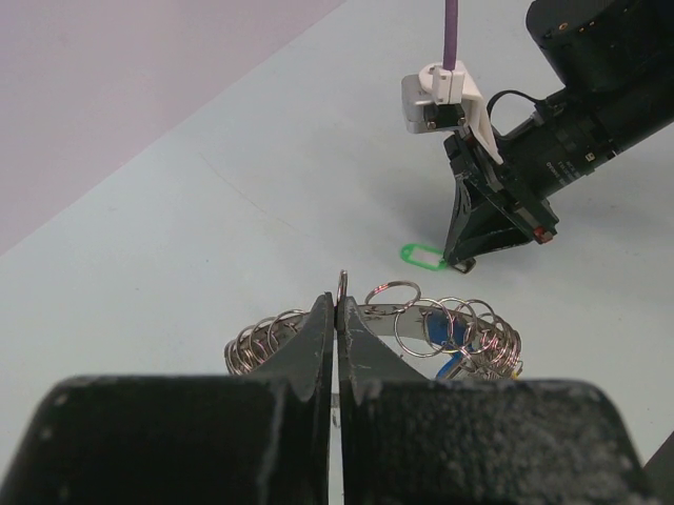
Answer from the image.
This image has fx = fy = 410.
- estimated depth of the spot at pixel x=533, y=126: 28.6 centimetres
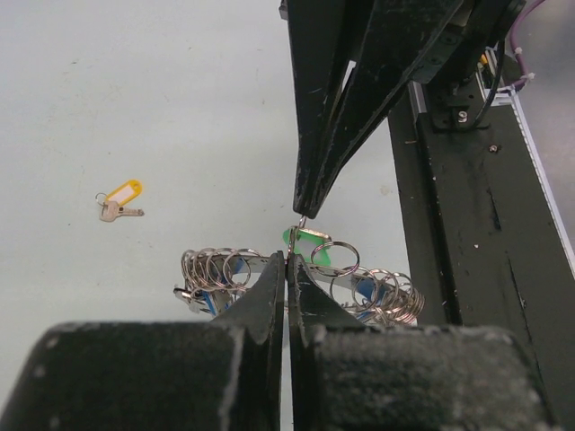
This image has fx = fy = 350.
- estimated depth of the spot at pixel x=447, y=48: 14.2 centimetres
